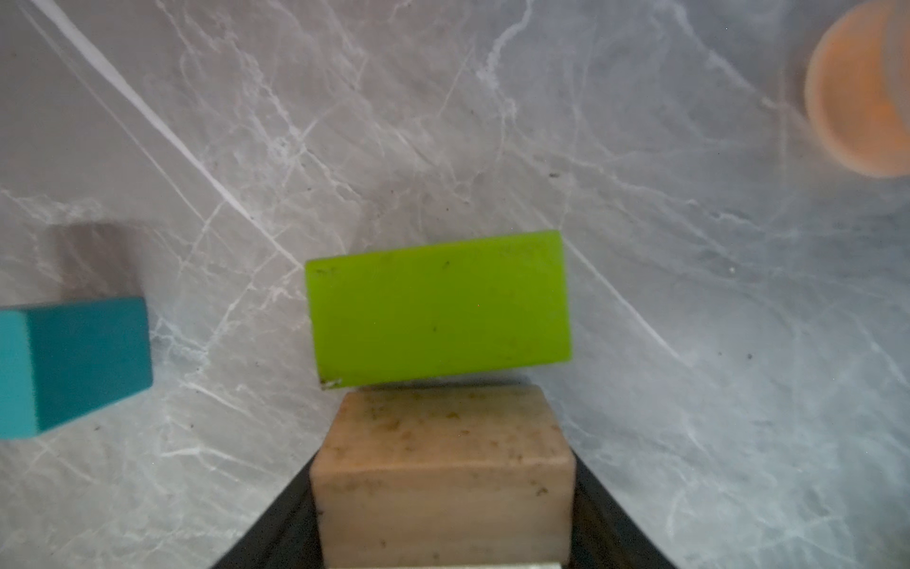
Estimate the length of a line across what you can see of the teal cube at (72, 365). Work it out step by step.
Actual size ≈ 2.9 cm
Edges: (67, 302), (77, 417)
Size in the image = √((77 - 67)² + (417 - 302)²) = 115 px
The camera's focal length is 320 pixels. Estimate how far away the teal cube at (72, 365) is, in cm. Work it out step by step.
Distance from the camera = focal length × actual size / size in the image = 320 × 2.9 / 115 = 8.1 cm
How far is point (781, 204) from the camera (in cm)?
10.1
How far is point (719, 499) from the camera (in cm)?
10.5
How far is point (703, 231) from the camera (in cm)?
10.2
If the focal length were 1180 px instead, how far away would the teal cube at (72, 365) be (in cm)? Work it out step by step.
Distance from the camera = focal length × actual size / size in the image = 1180 × 2.9 / 115 = 29.8 cm
